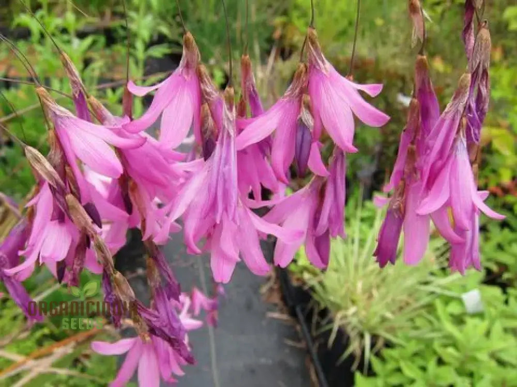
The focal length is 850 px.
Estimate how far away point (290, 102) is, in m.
0.198
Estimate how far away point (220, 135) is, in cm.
19.5
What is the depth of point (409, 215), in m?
0.211
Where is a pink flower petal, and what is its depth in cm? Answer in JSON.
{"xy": [414, 227], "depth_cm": 21.2}
